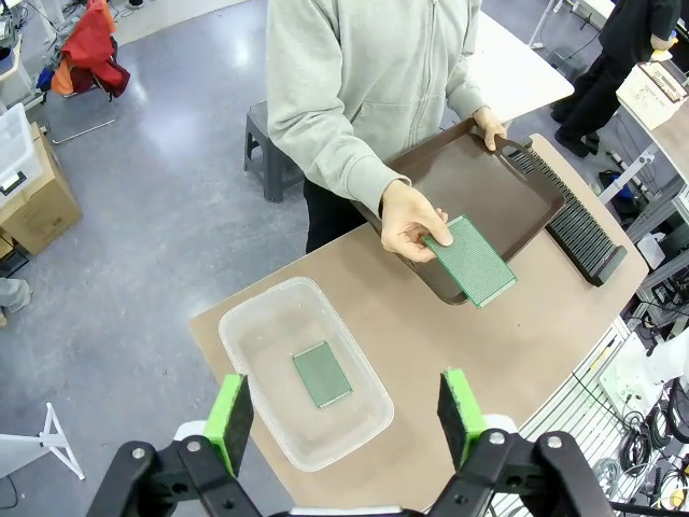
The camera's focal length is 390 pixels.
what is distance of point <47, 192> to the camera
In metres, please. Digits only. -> 1.46
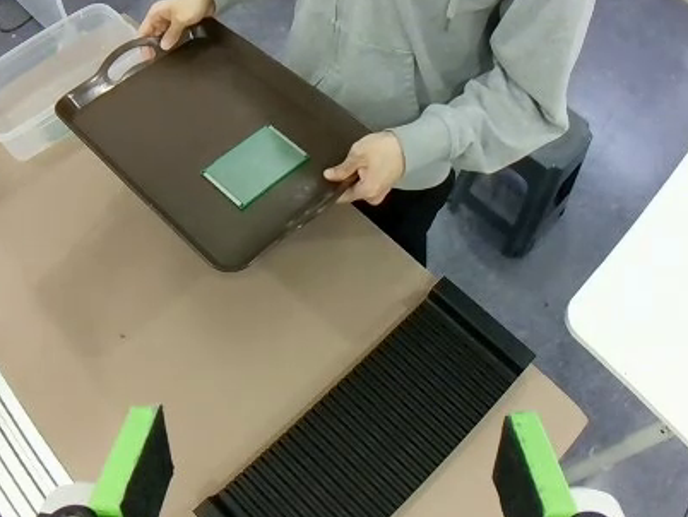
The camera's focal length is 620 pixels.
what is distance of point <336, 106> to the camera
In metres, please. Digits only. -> 0.86
